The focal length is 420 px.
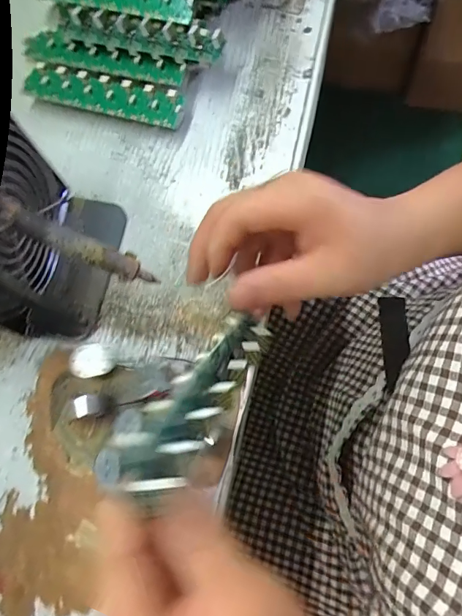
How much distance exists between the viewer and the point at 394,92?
1.15 m

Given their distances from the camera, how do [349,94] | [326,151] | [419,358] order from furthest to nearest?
1. [326,151]
2. [349,94]
3. [419,358]

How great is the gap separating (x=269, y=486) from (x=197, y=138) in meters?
0.35

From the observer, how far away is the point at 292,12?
372 millimetres

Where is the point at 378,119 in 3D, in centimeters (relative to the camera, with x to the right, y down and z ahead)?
(43.9, -56.1, 126.3)

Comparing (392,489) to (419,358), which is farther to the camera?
(419,358)

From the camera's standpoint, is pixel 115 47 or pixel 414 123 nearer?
pixel 115 47

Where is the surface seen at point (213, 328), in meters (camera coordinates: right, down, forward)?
(-0.012, 0.014, 0.295)

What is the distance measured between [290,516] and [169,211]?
325 millimetres

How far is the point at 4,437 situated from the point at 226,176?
0.802ft

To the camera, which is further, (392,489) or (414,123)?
(414,123)

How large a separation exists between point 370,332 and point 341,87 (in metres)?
0.97

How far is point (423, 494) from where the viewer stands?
21.2cm

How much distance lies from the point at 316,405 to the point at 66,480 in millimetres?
258

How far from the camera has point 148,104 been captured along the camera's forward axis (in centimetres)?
33.6

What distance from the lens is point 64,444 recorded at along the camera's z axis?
0.921 ft

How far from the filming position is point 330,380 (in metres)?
0.45

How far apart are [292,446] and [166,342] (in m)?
0.24

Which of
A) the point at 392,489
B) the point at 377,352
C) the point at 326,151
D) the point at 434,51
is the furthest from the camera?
the point at 326,151

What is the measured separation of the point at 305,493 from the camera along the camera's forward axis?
435 millimetres

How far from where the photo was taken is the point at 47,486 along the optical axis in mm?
273

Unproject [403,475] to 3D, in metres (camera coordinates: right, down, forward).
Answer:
(0.092, 0.089, 0.227)

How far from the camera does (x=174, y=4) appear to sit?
1.106 feet
